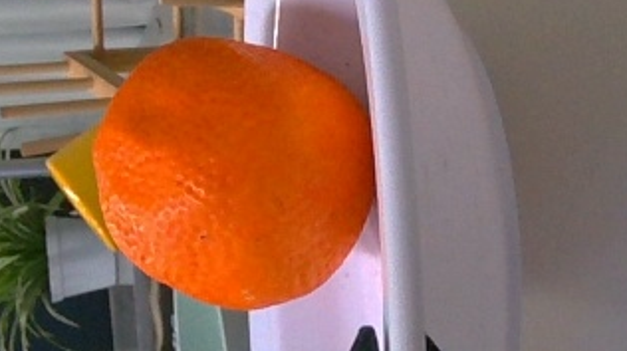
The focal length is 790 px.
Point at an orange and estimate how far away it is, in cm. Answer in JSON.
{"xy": [235, 151], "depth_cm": 15.5}
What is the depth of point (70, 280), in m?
1.591
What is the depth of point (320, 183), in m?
0.157
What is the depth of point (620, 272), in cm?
14.6
